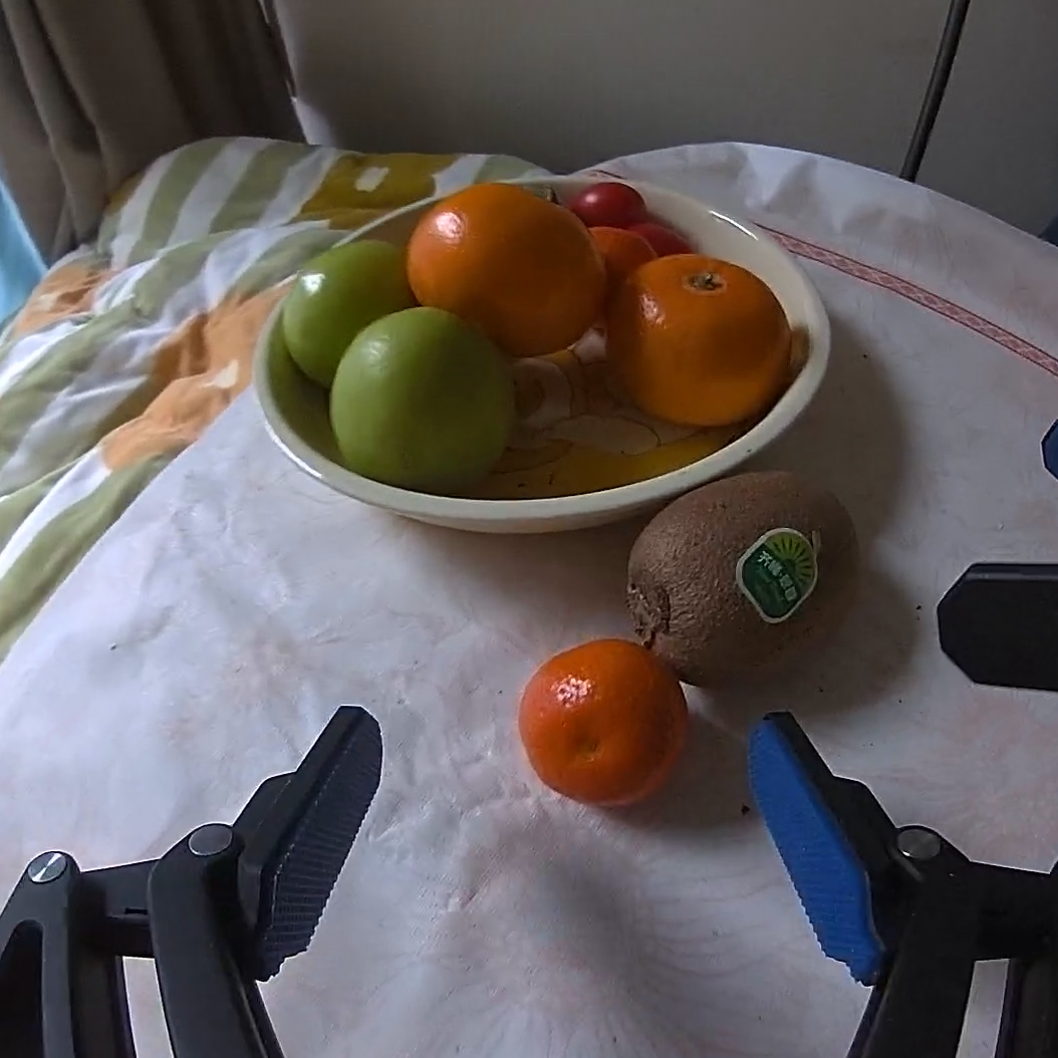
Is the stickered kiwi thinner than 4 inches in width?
yes

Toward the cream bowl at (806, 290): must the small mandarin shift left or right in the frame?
right

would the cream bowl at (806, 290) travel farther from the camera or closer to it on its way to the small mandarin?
closer

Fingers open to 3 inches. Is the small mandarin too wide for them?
no

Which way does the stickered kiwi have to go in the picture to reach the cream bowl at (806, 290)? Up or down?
up

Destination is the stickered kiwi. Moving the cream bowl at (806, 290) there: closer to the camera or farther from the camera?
closer

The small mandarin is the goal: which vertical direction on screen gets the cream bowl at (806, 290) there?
down

